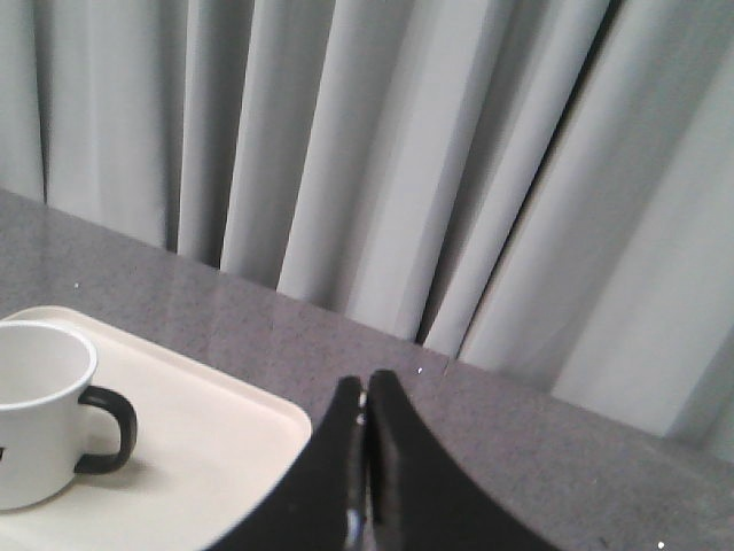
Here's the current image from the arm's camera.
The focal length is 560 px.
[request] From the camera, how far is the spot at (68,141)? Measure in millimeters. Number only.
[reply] 748
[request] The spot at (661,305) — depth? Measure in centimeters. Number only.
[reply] 60
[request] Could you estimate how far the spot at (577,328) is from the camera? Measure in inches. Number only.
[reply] 26
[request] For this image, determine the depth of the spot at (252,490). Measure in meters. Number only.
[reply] 0.42
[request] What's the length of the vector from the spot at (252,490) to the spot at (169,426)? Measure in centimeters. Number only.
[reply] 9
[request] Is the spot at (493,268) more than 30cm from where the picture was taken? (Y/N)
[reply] Y
